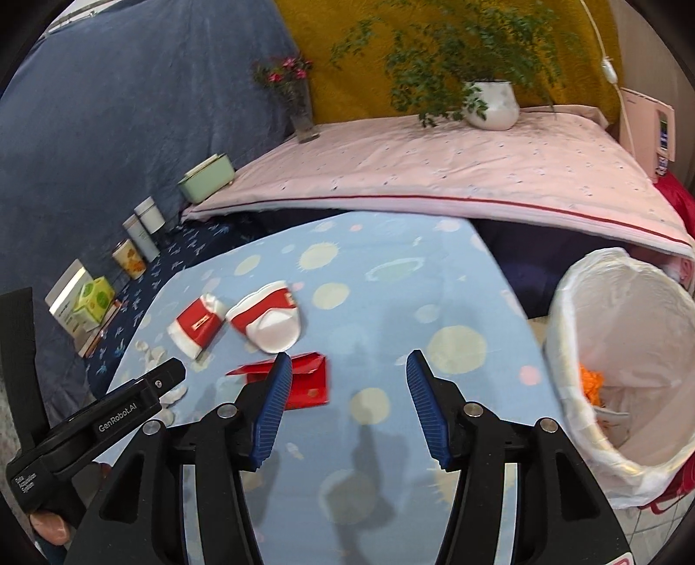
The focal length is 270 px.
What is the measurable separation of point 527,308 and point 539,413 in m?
0.509

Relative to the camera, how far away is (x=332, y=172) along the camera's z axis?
55.1 cm

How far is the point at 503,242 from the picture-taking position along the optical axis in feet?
1.663

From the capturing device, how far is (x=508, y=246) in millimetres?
506

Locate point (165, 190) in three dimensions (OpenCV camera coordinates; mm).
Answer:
(-692, -385, 787)

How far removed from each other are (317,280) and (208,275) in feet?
0.895

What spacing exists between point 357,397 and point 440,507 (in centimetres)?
11.7

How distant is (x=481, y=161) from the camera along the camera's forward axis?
404 millimetres

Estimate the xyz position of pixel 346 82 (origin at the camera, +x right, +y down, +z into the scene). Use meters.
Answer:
(-0.012, -0.852, 0.853)

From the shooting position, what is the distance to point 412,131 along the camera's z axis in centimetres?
64.7

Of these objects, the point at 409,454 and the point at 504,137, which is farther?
the point at 504,137

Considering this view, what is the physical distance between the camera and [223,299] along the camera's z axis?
1.283 feet

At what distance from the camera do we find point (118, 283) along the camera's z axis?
0.727 metres

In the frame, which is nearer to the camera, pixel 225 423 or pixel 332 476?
pixel 225 423

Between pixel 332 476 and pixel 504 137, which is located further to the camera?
pixel 504 137

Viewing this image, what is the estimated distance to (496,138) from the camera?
0.480 m

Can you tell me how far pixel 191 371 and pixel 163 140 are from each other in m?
0.906
